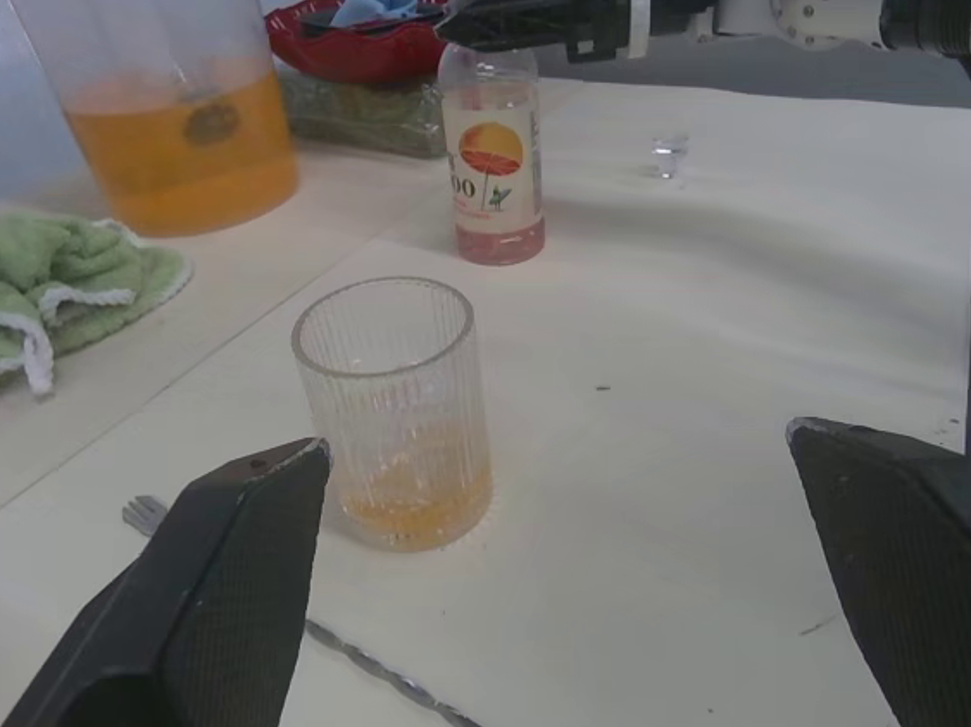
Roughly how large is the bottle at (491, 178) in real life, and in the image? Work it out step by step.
Real span ~ 12.7 cm
Edge pixels: (486, 54), (496, 264)
Span in pixels = sqrt((496 - 486)**2 + (264 - 54)**2) = 210 px
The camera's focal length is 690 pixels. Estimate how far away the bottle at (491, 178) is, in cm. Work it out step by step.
Distance = focal length * real span / span in pixels = 690 * 12.7 / 210 = 41.7 cm
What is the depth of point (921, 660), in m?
0.072
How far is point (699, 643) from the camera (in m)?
0.239
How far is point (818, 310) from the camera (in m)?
0.389
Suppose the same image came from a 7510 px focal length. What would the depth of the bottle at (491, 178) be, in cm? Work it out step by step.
Distance = focal length * real span / span in pixels = 7510 * 12.7 / 210 = 454.2 cm
